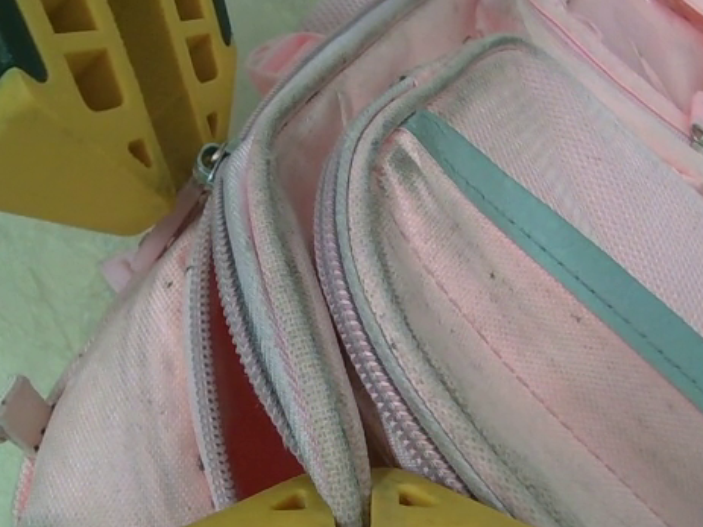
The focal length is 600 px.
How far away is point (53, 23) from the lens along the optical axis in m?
0.104

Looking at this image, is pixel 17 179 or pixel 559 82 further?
pixel 559 82

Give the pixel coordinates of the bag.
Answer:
(556, 304)

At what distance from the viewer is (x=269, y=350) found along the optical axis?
8.8 centimetres

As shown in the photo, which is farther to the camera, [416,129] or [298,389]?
[416,129]

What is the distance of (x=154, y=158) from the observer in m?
0.117

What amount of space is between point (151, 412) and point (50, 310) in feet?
0.507

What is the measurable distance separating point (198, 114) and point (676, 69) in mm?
227

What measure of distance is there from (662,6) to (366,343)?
268 millimetres

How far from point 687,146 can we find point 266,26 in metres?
0.222

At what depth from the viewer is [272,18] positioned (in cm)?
33.9

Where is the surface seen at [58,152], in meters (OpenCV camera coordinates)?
(-0.049, -0.019, 0.101)

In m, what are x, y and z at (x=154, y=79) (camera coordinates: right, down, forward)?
(-0.043, -0.040, 0.130)

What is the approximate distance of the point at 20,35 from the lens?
0.300 feet

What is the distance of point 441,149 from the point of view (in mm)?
133

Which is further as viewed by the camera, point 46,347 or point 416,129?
point 46,347

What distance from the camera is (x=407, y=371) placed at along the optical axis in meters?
0.092

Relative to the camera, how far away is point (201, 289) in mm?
108
